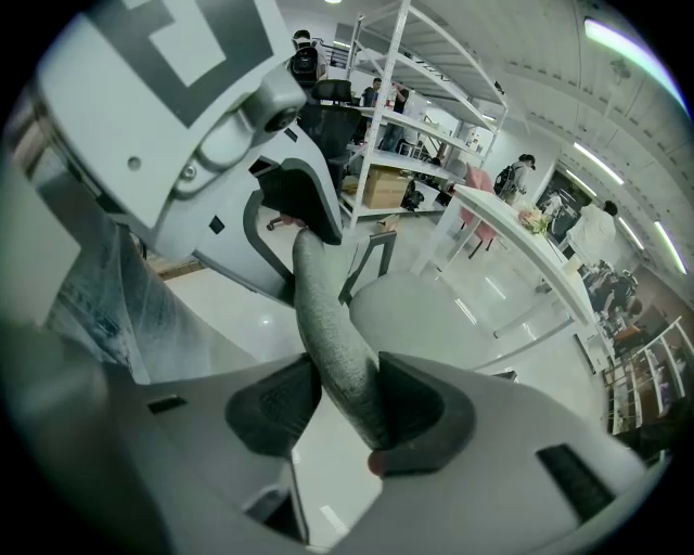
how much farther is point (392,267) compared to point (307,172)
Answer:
121.3 centimeters
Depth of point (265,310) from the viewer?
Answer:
92.7 centimeters
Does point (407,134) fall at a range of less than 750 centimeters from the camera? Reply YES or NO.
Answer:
YES
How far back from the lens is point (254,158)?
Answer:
7.4 centimeters
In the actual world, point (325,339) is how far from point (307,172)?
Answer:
11.8 centimeters
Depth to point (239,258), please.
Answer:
8.0 centimeters
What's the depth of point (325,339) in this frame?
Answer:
9.8 centimeters
